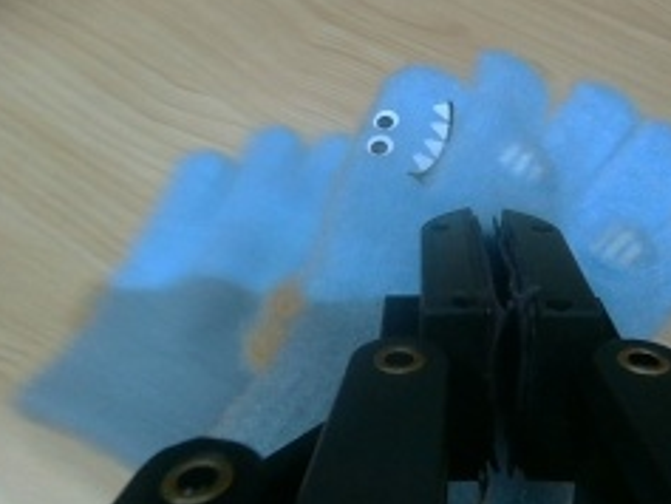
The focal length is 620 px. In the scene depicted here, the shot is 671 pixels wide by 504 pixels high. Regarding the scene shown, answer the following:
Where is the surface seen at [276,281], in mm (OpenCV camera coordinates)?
(-19, 10, 211)

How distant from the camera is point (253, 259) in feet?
0.708

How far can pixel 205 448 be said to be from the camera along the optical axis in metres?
0.065

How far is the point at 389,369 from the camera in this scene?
0.073 metres

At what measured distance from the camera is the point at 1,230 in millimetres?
233

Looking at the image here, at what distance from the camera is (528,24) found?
266 millimetres

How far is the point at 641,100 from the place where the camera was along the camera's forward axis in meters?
0.240

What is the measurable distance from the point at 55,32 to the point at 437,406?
274 millimetres

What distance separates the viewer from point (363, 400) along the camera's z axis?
0.222ft

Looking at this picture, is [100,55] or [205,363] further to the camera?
[100,55]

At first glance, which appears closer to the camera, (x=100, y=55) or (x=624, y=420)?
(x=624, y=420)

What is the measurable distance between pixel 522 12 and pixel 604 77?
5.1cm

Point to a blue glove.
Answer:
(491,165)

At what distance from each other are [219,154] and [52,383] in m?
0.096

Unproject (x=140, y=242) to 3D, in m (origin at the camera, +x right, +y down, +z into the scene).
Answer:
(-0.066, -0.004, 0.225)

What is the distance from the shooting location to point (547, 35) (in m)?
0.261

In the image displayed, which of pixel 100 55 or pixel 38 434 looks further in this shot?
pixel 100 55

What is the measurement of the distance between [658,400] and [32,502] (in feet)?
0.596
